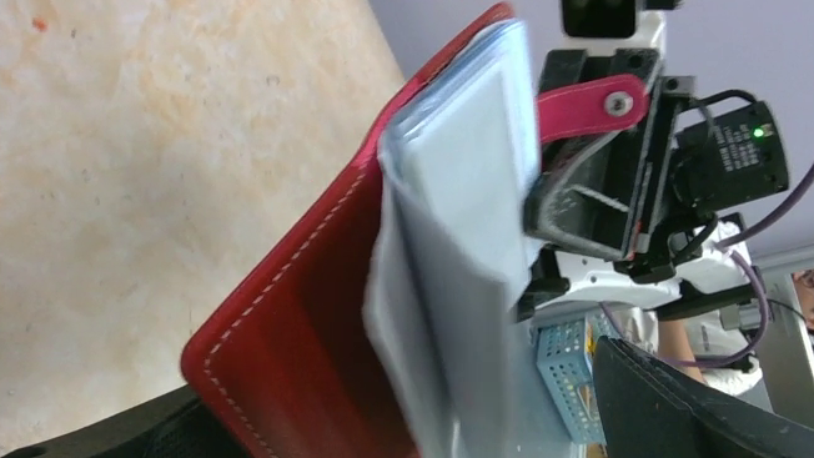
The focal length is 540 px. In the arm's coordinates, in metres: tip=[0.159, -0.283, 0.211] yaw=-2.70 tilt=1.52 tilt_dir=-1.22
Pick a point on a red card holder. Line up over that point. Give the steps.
Red card holder: at (284, 372)
Spot straight below the gripper: (50, 456)
Gap right in the image ≈ -0.049 m, ignoring height (the point only appears right of the landing spot because of the viewpoint)
Gap up in the image ≈ -0.023 m, ignoring height (the point only appears above the landing spot because of the viewpoint)
Image right, in the arm's axes = (cos(yaw), sin(yaw)) = (cos(-2.70), sin(-2.70)) = (-0.904, -0.427)
Image up, in the arm's axes = (-sin(yaw), cos(yaw)) = (0.427, -0.904)
Move = gap right * image right + gap up * image up = -0.049 * (-0.904, -0.427) + (-0.023) * (0.427, -0.904) = (0.034, 0.042) m
Target = tip + move = (0.159, -0.283) + (0.034, 0.042) = (0.193, -0.241) m
Length of the move = sqrt(0.034^2 + 0.042^2) = 0.054 m
Lined up already (within 0.02 m)? 0.054 >= 0.02, so no
